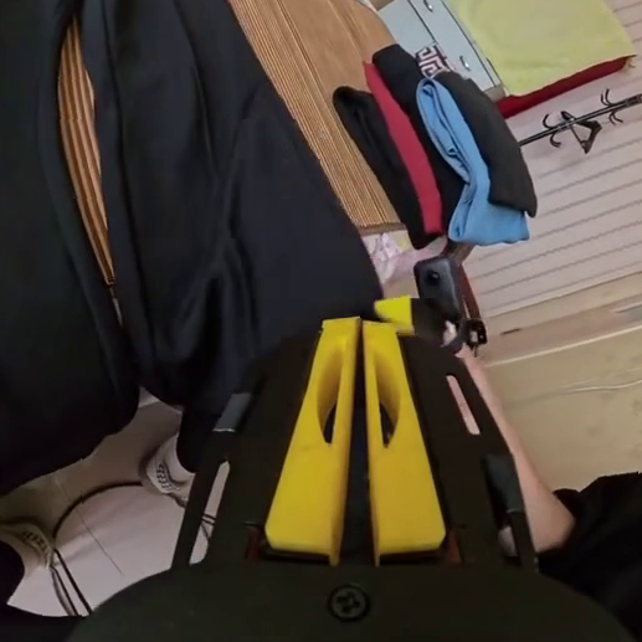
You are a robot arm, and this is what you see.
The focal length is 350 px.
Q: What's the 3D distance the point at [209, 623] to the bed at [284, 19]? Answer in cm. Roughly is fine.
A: ~87 centimetres
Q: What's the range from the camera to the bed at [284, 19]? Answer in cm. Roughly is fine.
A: ~58 centimetres
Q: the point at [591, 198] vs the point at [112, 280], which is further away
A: the point at [591, 198]
